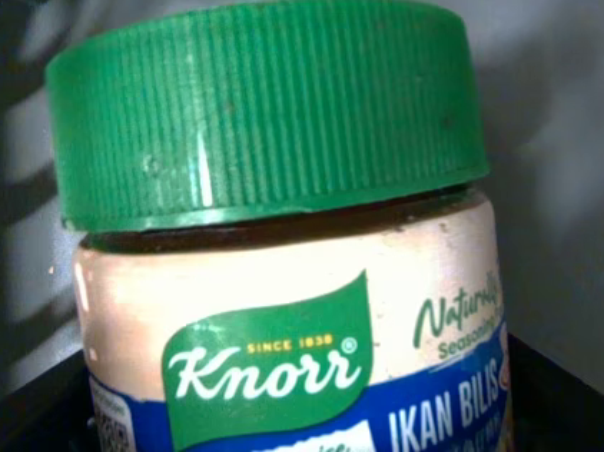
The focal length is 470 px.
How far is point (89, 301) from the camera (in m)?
0.067
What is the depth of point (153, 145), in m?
0.058
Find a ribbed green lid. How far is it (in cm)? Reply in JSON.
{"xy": [251, 110], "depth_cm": 5.6}
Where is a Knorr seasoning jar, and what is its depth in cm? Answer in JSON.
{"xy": [269, 153], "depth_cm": 5.6}
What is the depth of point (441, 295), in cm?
6.2
